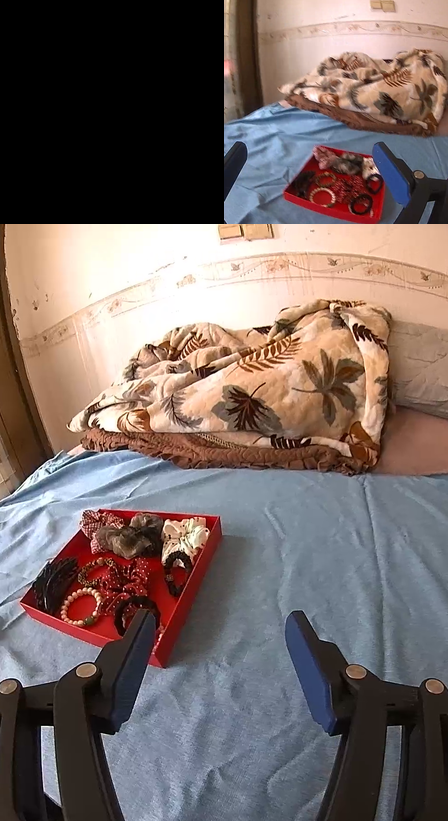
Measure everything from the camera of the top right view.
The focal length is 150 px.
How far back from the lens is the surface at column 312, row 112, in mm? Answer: approx. 771 mm
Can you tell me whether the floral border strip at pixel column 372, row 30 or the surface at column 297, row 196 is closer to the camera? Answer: the surface at column 297, row 196
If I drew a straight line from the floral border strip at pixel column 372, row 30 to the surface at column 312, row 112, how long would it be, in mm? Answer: approx. 665 mm
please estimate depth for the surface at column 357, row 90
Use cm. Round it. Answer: approx. 72 cm
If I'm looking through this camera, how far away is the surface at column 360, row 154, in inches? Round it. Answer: approx. 19 in
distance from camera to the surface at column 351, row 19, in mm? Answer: approx. 880 mm
